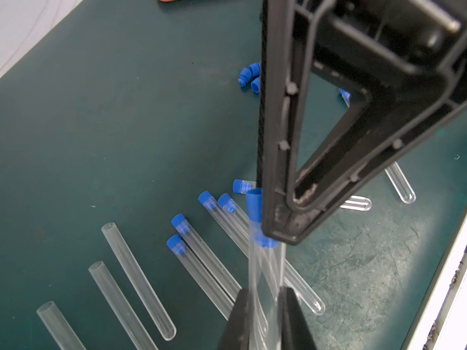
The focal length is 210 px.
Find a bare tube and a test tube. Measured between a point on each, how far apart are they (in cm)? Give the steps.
Bare tube: pixel (68, 342), depth ≈ 23.3 cm
Test tube: pixel (159, 315), depth ≈ 22.9 cm
Gap across the image ≈ 10.6 cm
Depth gap = 23.3 - 22.9 = 0.4 cm
Total distance = √(gap across the image² + depth gap²) = √(10.6² + 0.4²) = 10.6 cm
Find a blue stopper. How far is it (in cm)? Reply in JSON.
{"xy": [176, 244], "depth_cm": 24.2}
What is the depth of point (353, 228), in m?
0.232
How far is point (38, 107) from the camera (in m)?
0.335
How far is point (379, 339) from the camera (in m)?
0.202
